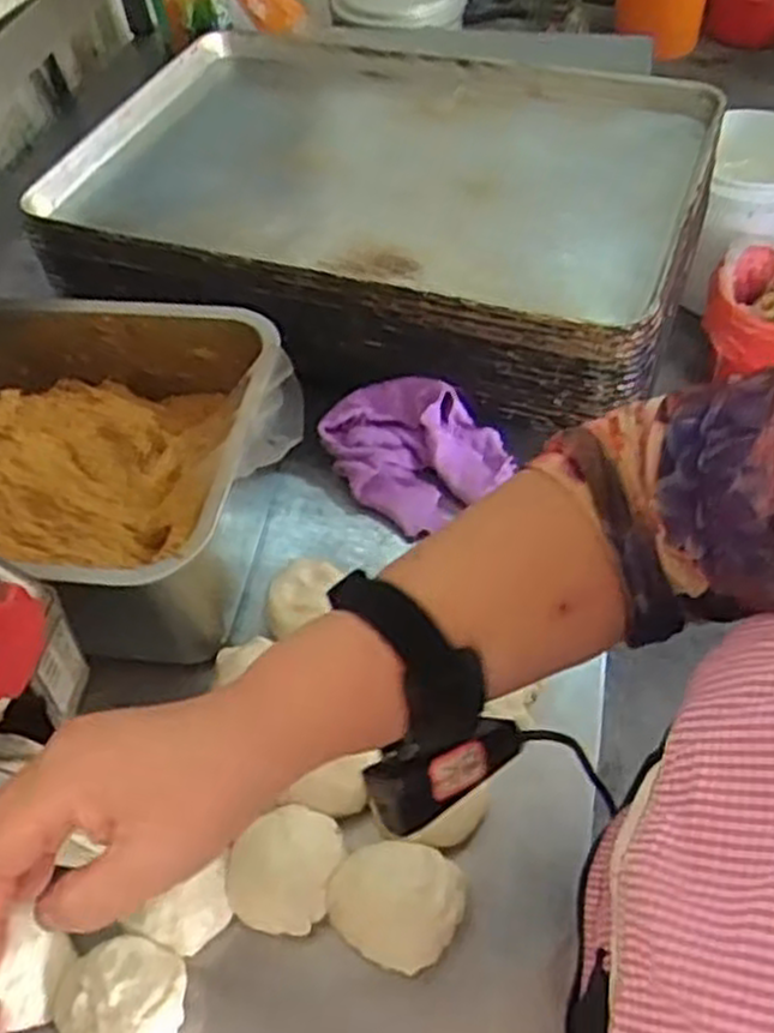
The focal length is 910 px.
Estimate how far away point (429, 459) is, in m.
0.756
